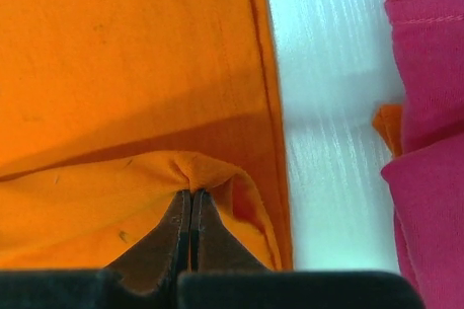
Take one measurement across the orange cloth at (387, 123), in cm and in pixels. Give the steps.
Physical size ~ 1.7 cm
Opposite edges: (387, 104), (387, 146)
Size in pixels = 146 - 104 = 42 px
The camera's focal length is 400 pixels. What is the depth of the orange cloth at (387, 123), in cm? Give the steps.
Depth = focal length * physical size / size in pixels = 400 * 1.7 / 42 = 16.2 cm
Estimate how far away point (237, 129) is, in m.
0.188
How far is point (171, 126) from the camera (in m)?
0.196
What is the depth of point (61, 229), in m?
0.238
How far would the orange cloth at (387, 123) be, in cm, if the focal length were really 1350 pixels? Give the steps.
Depth = focal length * physical size / size in pixels = 1350 * 1.7 / 42 = 54.6 cm
